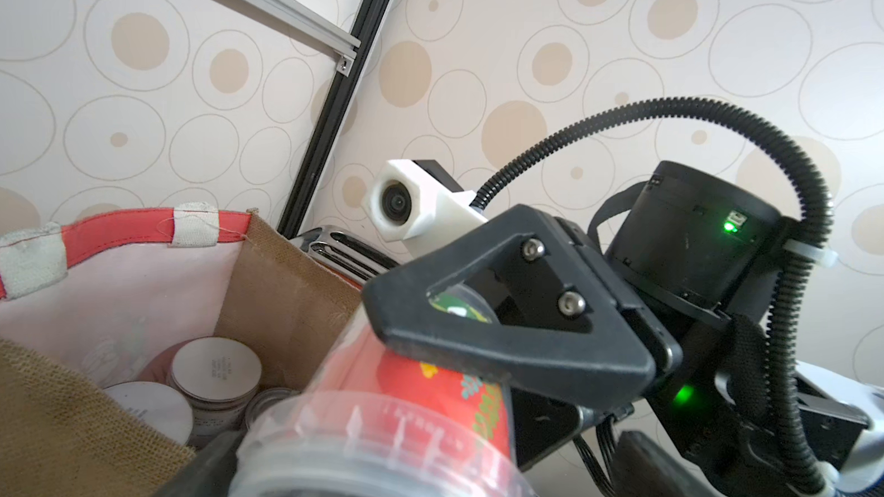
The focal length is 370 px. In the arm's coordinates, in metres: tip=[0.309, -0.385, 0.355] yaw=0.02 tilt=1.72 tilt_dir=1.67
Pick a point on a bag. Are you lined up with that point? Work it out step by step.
Bag: pixel (14, 426)
Where the gripper would land if it went straight down: (430, 450)
Gap right in the picture ≈ -0.149 m
Gap up in the picture ≈ 0.065 m
Picture right, in the arm's axes = (cos(yaw), sin(yaw)) = (cos(0.02), sin(0.02)) = (1.000, 0.020)
Picture up, in the arm's axes = (-sin(yaw), cos(yaw)) = (-0.020, 1.000)
Move = gap right · picture right + gap up · picture up = -0.149 · (1.000, 0.020) + 0.065 · (-0.020, 1.000) = (-0.150, 0.062) m
Goal = tip + move = (0.309, -0.385) + (-0.150, 0.062) = (0.159, -0.323) m
Distance to move = √((-0.150)² + 0.062²) = 0.162 m
Lined up (within 0.02 m)? 0.162 ≥ 0.02, so no
